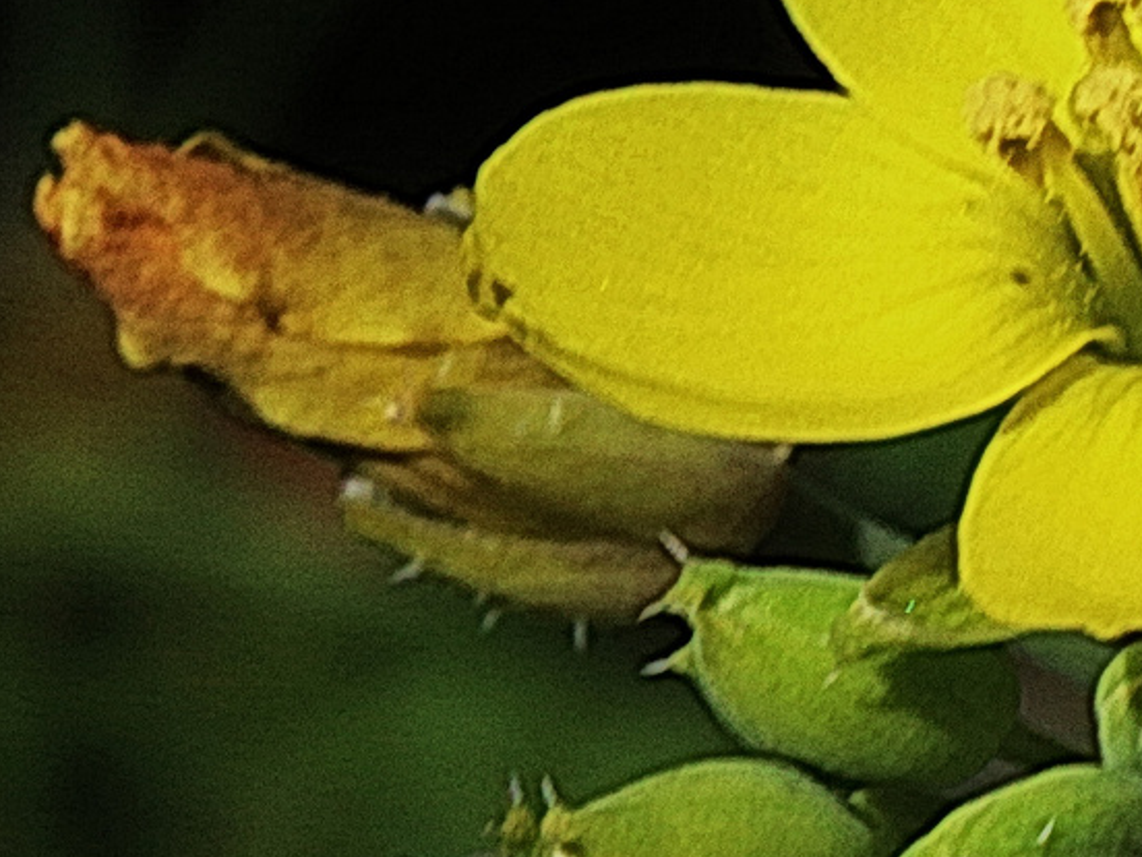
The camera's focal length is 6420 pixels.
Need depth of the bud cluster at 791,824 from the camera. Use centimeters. 9.9
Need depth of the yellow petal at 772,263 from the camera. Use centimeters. 9.9
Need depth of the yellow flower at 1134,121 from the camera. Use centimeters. 10.2
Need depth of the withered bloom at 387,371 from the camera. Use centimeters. 10.2
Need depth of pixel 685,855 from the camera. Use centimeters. 9.8
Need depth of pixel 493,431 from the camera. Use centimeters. 10.2
